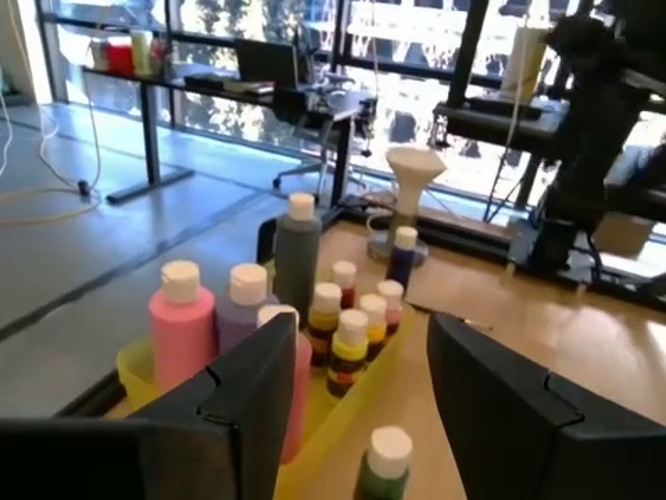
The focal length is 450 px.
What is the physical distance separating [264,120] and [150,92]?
113.0 centimetres

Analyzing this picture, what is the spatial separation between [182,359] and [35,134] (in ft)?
13.514

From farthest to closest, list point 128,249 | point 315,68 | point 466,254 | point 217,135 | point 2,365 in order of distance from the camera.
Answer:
1. point 217,135
2. point 315,68
3. point 128,249
4. point 2,365
5. point 466,254

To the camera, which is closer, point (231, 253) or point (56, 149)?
point (231, 253)

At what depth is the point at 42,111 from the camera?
4.118 metres

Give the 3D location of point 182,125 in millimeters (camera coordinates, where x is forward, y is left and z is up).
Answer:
(3998, 1356, 1116)

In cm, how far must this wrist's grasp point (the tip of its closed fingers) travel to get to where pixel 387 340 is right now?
36.5

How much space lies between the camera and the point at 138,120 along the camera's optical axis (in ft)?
13.544

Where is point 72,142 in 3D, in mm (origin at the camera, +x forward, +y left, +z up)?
(3480, 2063, 852)

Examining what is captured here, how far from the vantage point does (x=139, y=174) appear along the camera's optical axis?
309.9 cm

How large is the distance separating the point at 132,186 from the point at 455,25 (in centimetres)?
236.4

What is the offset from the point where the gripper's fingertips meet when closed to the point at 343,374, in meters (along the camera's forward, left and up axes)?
(0.311, -0.003, -0.096)

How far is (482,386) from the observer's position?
78 mm

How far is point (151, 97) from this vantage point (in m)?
2.668

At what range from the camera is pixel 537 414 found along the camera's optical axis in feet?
0.204

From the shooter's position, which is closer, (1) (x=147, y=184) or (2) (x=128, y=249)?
(2) (x=128, y=249)

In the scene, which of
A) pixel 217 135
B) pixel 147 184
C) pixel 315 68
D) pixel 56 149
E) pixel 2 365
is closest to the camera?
pixel 2 365

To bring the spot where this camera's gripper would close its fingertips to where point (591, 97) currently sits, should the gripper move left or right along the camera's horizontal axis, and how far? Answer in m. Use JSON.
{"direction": "right", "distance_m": 0.181}

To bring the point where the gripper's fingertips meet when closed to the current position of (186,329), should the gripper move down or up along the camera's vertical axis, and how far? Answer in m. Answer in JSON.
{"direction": "down", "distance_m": 0.038}

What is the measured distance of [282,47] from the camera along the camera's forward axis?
2136mm

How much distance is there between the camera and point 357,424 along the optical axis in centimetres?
42.7

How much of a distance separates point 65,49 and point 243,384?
16.475ft

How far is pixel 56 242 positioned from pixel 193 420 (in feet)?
8.373

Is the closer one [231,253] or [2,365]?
[2,365]

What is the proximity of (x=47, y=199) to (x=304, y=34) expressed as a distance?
2054mm

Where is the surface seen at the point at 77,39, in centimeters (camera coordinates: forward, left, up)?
(396.2, 231.1, 189.7)

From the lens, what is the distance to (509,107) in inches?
45.84
